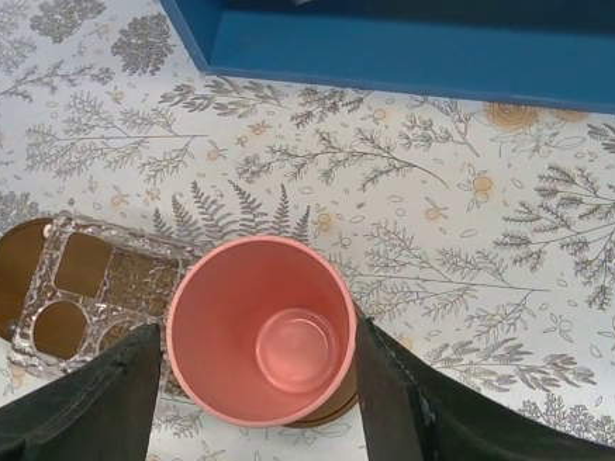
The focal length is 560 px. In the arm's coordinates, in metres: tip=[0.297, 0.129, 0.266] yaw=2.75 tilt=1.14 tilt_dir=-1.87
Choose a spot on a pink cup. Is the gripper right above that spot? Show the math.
Pink cup: at (263, 311)
Spot straight below the gripper: (331, 381)
Error right in the picture ≈ -0.042 m
Error up in the picture ≈ 0.044 m
Picture right, in the arm's axes = (cos(yaw), sin(yaw)) = (cos(2.75), sin(2.75)) = (-0.924, 0.382)
Picture up, in the arm's axes = (-sin(yaw), cos(yaw)) = (-0.382, -0.924)
Move = error right × picture right + error up × picture up = -0.042 × (-0.924, 0.382) + 0.044 × (-0.382, -0.924) = (0.022, -0.057) m
Target = tip + move = (0.297, 0.129) + (0.022, -0.057) = (0.319, 0.072) m
Distance to move = √(0.022² + (-0.057)²) = 0.061 m
Lined up (within 0.02 m)? 0.061 ≥ 0.02, so no
